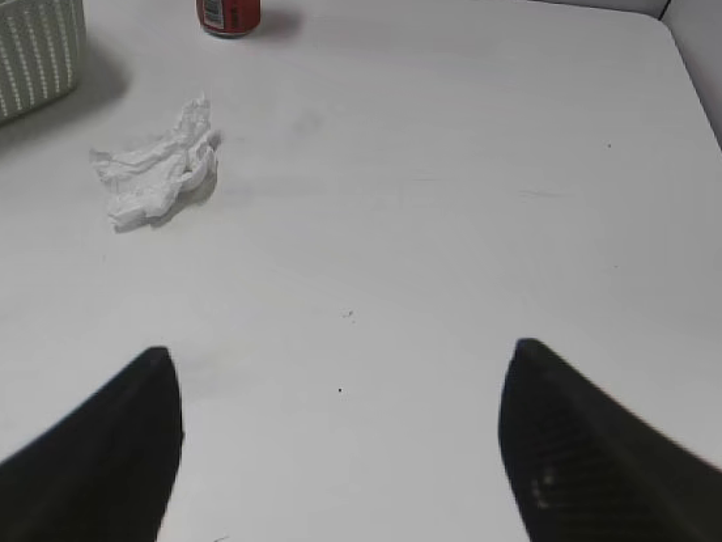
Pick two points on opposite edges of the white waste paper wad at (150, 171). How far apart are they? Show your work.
True span ≈ 7.9 cm
Edges: (110, 192), (211, 141)
Span in pixels = √((211 − 110)² + (192 − 141)²) = 113 px
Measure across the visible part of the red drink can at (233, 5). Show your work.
True span ≈ 5.4 cm
Edges: (196, 5), (259, 5)
Span in pixels = 259 − 196 = 63 px
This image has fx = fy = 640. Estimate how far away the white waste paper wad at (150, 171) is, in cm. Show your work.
Distance from the camera = focal length × true span / span in pixels = 640 × 7.9 / 113 = 44.7 cm
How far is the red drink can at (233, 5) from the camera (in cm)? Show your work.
Distance from the camera = focal length × true span / span in pixels = 640 × 5.4 / 63 = 54.9 cm
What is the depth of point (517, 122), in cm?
52.7
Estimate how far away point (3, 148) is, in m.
0.461
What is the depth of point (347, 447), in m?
0.338
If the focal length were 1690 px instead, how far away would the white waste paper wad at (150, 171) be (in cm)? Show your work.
Distance from the camera = focal length × true span / span in pixels = 1690 × 7.9 / 113 = 118.2 cm
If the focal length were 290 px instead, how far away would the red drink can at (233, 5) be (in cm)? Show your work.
Distance from the camera = focal length × true span / span in pixels = 290 × 5.4 / 63 = 24.9 cm
